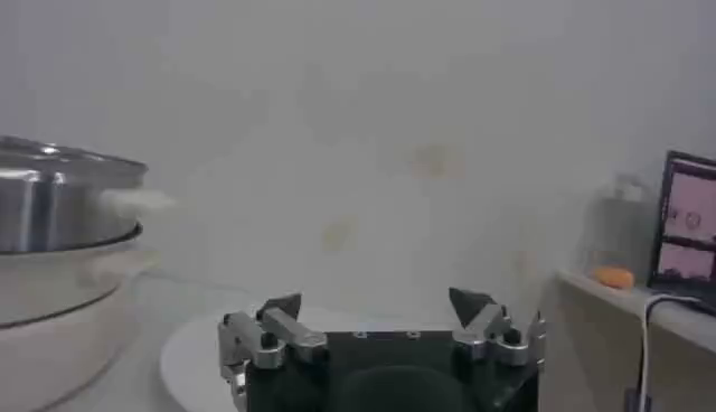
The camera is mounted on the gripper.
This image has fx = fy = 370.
Along the camera's viewing axis, the spot at pixel (10, 237) is 26.7 cm out.
The z-distance from the camera to the spot at pixel (270, 54) is 66.4 cm.
The spot at pixel (245, 81) lies at roughly 67.6 cm from the camera.
The z-distance from the camera to the spot at pixel (537, 111) is 67.7 cm.
